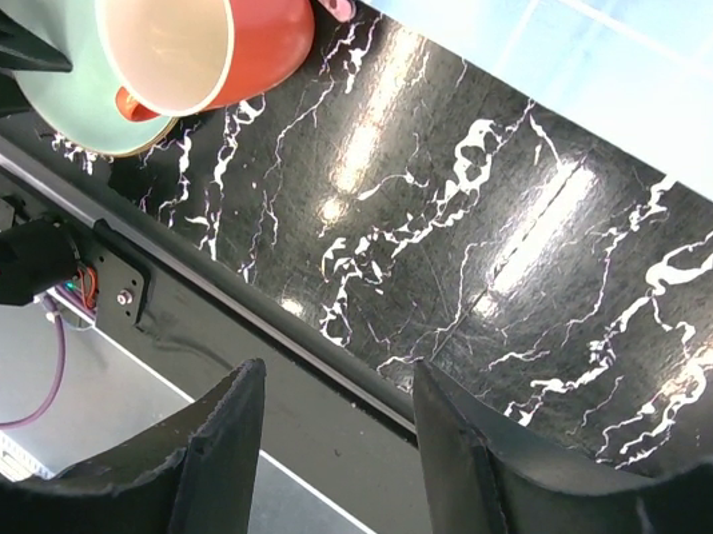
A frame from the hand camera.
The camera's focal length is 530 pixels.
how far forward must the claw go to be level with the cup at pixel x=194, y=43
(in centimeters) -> 20.2 centimeters
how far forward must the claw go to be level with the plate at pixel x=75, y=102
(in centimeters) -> 30.1 centimeters
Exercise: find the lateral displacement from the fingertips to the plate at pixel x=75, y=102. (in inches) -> Left by 8.1 inches
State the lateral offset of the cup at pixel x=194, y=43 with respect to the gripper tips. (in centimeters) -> Left by 7.6 centimeters
